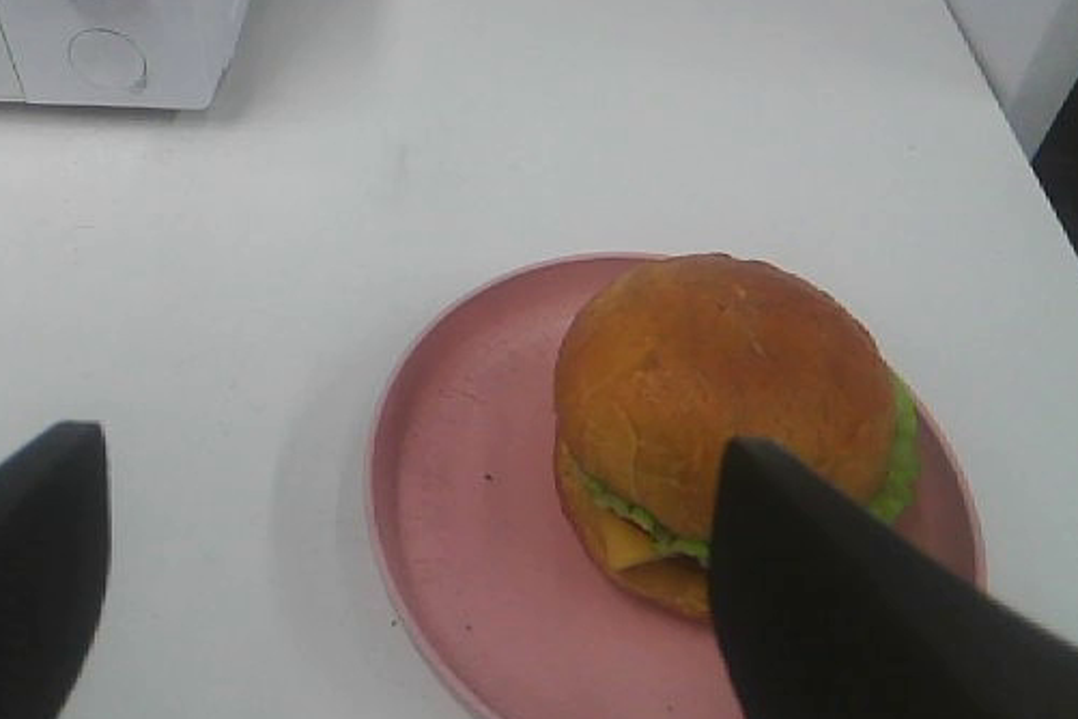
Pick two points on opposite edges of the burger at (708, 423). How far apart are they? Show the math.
Real size ≈ 11.0 cm
Endpoints: (563, 501), (871, 338)
Size in pixels = √((871 - 563)² + (501 - 338)²) = 348 px
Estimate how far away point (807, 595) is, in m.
0.099
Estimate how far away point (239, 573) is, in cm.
38.4
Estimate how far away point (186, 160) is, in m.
0.526
